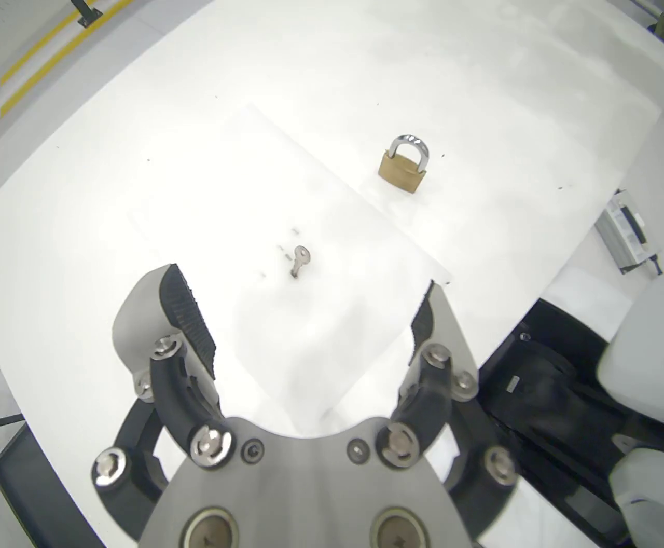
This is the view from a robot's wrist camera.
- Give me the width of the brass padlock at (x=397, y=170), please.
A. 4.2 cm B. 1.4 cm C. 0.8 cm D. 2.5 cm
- A
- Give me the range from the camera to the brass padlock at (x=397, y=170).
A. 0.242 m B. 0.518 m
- A
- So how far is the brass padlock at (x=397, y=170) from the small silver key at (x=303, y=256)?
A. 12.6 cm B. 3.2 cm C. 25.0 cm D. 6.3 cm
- A
